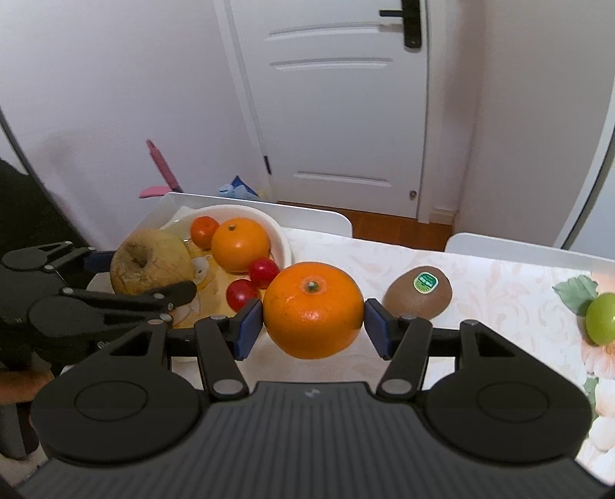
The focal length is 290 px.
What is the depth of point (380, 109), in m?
1.01
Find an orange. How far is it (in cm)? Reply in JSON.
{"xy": [312, 304], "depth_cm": 12.4}
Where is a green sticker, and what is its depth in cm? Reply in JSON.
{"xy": [426, 283], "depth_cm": 22.5}
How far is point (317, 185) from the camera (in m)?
1.40
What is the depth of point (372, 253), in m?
0.30
